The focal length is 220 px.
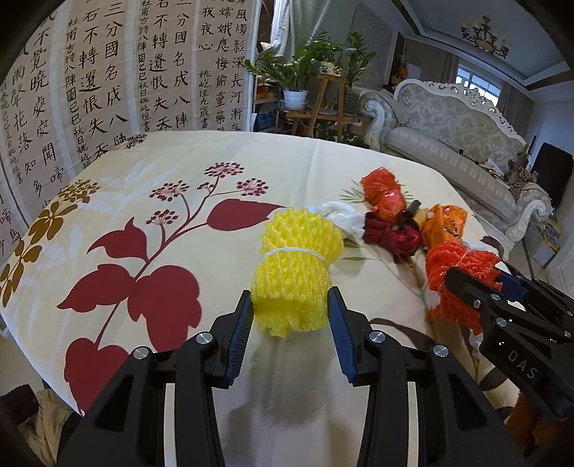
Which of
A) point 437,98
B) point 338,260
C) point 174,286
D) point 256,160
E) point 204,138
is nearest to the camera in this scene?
point 174,286

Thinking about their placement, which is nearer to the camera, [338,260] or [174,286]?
[174,286]

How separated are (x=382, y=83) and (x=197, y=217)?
15.228 ft

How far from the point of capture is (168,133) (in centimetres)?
42.0

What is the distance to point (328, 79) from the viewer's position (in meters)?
1.074

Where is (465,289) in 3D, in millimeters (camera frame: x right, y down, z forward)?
(113, 31, 107)

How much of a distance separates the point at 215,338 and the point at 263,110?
64.18 inches

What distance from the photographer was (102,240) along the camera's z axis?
0.583ft

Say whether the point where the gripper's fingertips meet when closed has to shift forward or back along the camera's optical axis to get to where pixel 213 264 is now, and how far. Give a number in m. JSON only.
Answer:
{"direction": "forward", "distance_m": 0.051}

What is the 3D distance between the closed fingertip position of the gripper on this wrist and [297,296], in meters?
0.026

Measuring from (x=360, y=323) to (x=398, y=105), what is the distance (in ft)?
7.318

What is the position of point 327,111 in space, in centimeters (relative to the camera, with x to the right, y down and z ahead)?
(24.6, -86.7, 126.8)

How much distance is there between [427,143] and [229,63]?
1474 millimetres

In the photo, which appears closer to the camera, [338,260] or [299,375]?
[299,375]

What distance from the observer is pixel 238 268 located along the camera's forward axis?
0.182 m

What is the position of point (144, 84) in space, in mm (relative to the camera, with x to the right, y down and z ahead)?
(-586, -629, 565)

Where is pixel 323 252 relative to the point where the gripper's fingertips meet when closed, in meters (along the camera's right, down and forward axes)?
(0.020, -0.028, 0.001)

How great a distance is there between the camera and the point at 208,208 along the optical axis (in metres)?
0.233

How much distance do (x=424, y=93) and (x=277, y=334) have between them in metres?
2.543

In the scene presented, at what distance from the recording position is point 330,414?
0.106 m

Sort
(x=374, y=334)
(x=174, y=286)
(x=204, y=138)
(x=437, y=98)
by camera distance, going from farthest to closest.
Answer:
(x=437, y=98), (x=204, y=138), (x=174, y=286), (x=374, y=334)

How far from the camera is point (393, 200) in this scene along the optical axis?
240 millimetres

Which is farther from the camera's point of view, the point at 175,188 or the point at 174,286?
the point at 175,188

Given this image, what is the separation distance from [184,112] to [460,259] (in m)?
1.086

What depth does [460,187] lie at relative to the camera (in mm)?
1284

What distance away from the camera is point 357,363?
0.220ft

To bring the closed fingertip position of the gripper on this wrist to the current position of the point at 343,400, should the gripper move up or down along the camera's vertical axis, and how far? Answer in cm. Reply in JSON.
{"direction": "down", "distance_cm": 6.8}
